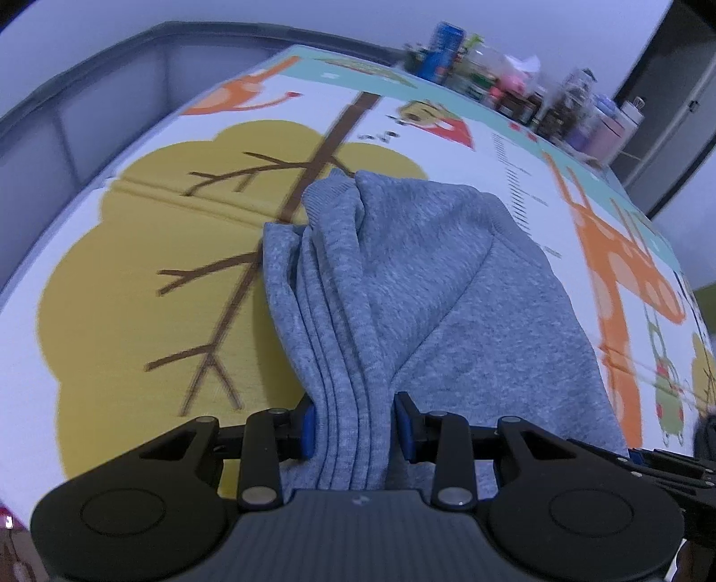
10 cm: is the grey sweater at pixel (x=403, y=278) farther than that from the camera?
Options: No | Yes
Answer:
Yes
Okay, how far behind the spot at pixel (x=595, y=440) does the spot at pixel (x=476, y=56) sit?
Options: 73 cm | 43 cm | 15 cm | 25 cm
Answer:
43 cm
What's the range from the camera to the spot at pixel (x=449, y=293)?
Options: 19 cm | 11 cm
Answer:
19 cm
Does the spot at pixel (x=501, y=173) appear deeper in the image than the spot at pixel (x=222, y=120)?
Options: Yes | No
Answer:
Yes
